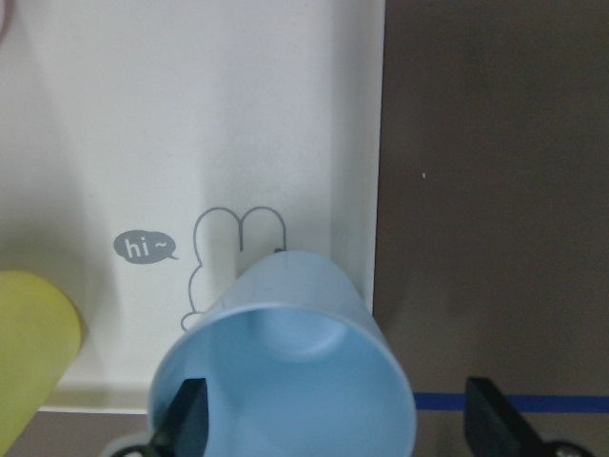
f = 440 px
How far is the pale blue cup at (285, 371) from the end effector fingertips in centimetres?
4.3

